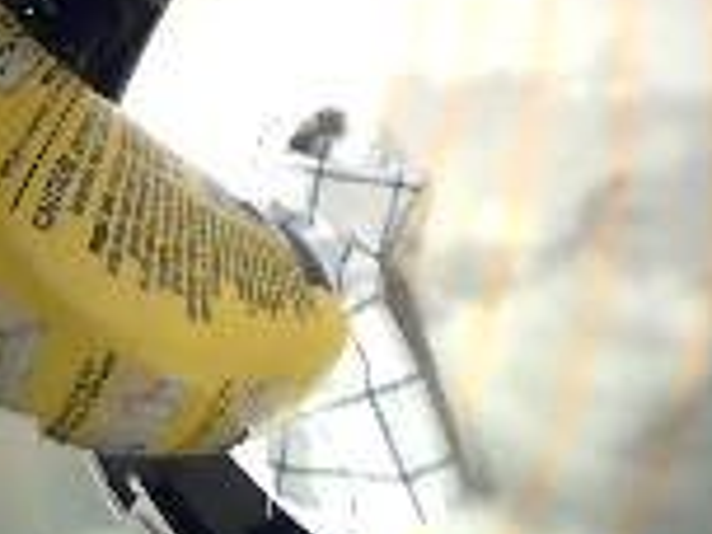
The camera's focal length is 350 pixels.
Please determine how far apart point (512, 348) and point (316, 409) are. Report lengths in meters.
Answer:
0.130
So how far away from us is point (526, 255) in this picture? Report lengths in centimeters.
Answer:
21.0
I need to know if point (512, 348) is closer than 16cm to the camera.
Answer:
No.
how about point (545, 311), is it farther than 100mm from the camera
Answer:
Yes.
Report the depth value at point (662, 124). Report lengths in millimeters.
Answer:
156
